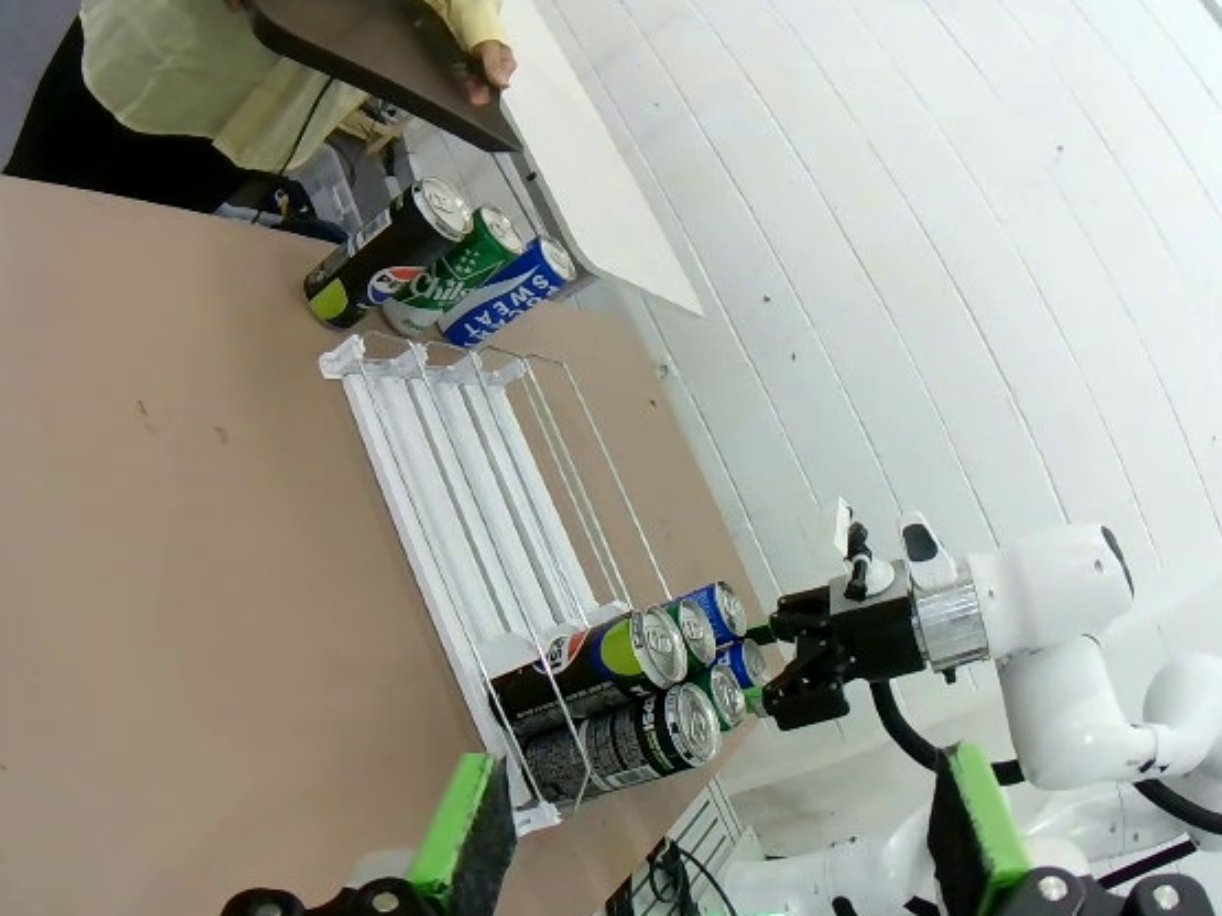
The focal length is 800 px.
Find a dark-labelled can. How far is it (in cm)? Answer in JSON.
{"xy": [628, 659], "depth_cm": 49.2}
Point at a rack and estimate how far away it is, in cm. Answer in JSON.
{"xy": [489, 549], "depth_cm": 63.7}
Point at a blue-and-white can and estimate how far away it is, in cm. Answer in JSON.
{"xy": [544, 269], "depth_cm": 67.2}
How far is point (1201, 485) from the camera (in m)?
1.504
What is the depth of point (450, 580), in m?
0.582
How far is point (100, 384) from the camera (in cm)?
38.9
